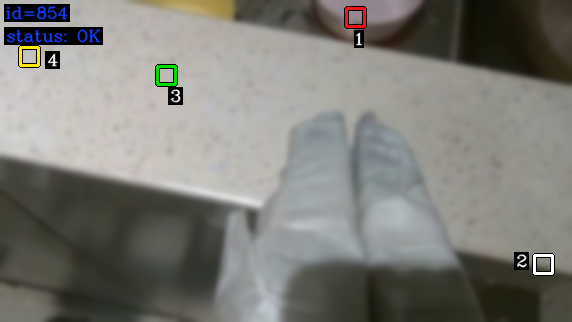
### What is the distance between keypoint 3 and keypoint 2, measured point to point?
0.198 metres

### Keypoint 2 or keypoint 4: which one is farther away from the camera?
keypoint 4

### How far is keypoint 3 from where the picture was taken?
0.267 metres

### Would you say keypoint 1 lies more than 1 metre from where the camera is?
no

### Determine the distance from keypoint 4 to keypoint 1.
0.360 metres

